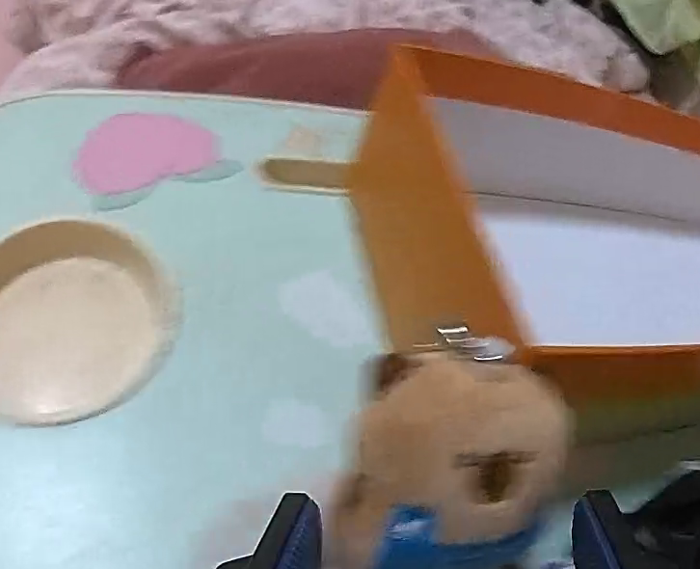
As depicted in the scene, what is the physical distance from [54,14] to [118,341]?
1.546 ft

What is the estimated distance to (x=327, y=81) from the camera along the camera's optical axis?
296mm

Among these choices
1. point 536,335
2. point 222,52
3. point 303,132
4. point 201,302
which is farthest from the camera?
point 222,52

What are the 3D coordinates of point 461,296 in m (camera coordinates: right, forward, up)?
(0.028, 0.150, -0.003)

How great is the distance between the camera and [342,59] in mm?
311

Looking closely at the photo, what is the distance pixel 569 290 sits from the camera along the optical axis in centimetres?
23.3

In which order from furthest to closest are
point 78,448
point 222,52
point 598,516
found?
point 222,52 → point 78,448 → point 598,516

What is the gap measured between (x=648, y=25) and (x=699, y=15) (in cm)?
11.5

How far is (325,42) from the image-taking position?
0.33 metres

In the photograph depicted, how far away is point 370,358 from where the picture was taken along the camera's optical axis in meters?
0.19

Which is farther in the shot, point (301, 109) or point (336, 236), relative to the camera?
point (301, 109)

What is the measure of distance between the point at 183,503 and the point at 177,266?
0.08 meters

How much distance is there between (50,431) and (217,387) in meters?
0.05

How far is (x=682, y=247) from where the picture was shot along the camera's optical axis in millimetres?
283

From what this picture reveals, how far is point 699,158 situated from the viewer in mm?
260

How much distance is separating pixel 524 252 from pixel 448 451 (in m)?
0.15

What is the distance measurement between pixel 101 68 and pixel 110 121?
207 mm

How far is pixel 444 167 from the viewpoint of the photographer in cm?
16.0

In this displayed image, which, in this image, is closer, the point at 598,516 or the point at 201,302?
the point at 598,516

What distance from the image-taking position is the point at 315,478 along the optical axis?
159mm

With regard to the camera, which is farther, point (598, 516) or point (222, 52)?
point (222, 52)

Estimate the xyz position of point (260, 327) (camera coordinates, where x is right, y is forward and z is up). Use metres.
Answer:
(-0.028, 0.187, -0.013)

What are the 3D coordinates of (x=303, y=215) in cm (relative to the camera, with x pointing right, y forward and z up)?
(-1.8, 22.3, 2.6)
